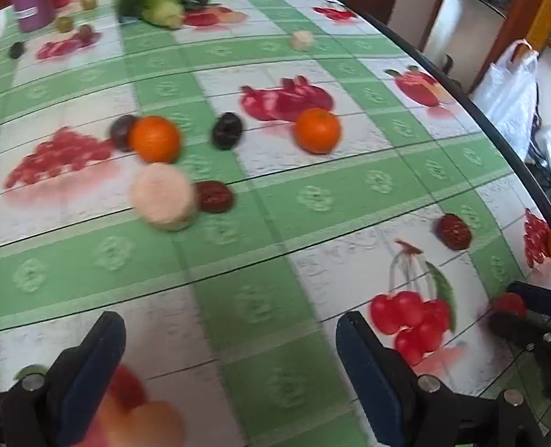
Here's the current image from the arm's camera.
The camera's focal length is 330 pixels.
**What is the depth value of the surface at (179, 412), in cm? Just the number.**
13.6

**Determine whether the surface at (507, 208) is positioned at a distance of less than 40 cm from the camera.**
yes

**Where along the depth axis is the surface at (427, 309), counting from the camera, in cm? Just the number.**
18.8

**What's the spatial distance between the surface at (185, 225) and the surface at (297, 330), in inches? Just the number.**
3.4

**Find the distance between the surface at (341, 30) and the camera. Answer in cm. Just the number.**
38.3

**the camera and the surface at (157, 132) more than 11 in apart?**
no

